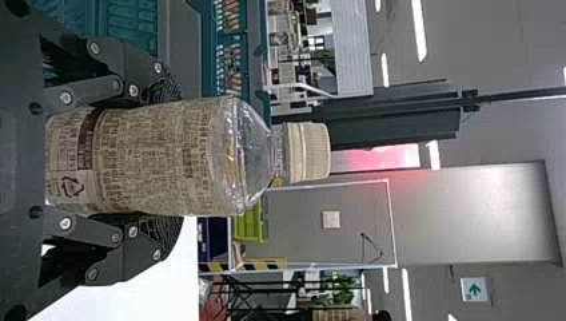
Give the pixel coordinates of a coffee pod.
I can't spot any coffee pod.
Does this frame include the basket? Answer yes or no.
yes
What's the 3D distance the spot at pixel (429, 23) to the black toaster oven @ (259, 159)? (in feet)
I can't tell, because I don't see any black toaster oven.
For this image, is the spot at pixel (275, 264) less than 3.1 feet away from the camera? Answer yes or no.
no
